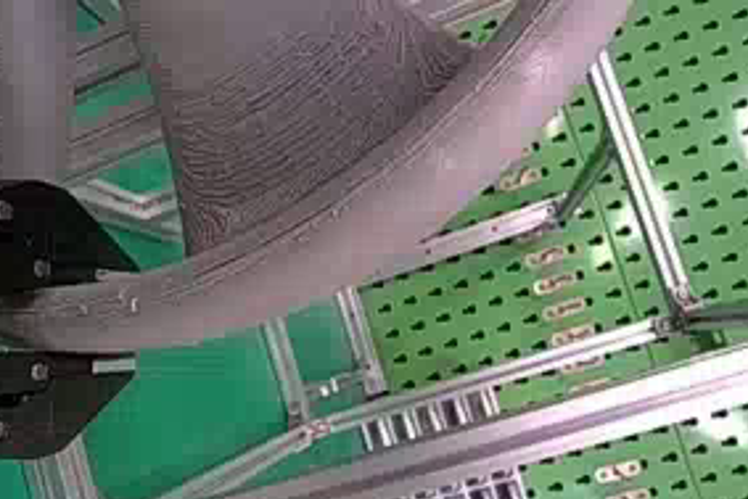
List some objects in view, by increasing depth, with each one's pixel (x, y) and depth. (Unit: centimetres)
- small metal bracket: [683, 294]; 55.9 cm
- small metal bracket: [664, 326]; 56.1 cm
- small metal bracket: [310, 434]; 62.2 cm
- small metal bracket: [318, 392]; 73.3 cm

